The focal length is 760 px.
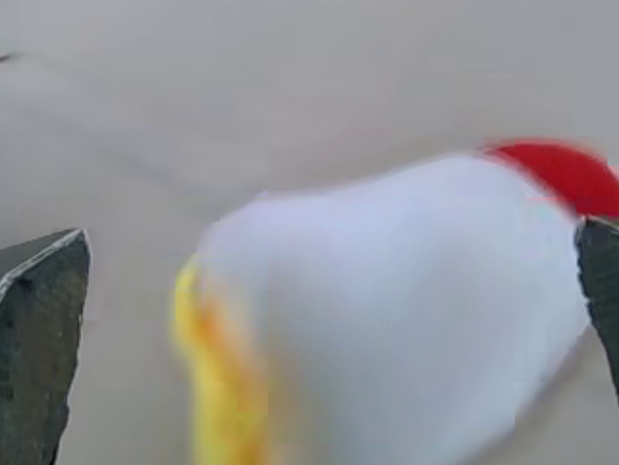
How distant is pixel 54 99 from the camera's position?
9.54 inches

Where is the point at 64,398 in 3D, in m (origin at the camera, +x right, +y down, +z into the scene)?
(-0.029, 0.019, 0.089)

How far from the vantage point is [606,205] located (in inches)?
7.63

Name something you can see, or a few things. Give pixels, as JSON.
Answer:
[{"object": "white plush toy", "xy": [394, 328]}]

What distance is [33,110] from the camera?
23.9 cm

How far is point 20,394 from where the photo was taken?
0.074m

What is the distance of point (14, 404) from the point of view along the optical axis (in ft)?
0.238

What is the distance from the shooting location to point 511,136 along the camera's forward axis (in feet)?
0.713

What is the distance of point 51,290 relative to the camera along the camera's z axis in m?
0.086

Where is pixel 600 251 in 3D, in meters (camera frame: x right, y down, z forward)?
(0.037, 0.002, 0.101)

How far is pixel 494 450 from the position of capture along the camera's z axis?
6.22 inches
